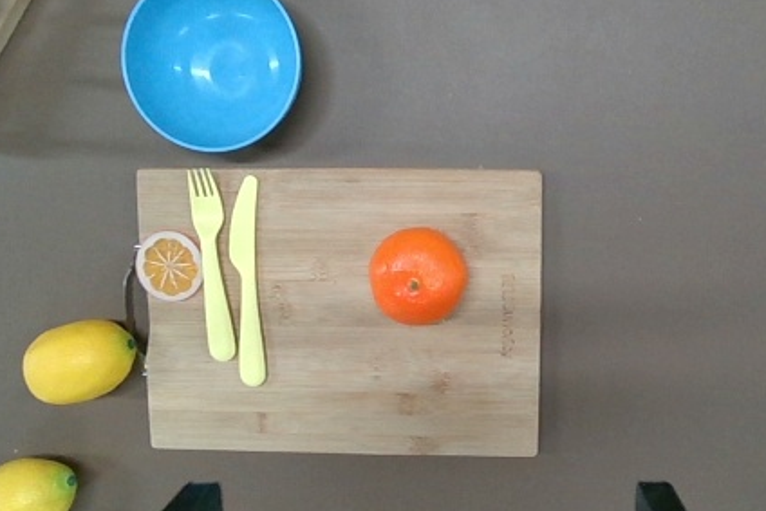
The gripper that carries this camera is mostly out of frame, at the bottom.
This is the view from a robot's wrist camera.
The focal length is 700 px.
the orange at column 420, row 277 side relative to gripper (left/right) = left
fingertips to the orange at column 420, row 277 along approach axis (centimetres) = 35.4
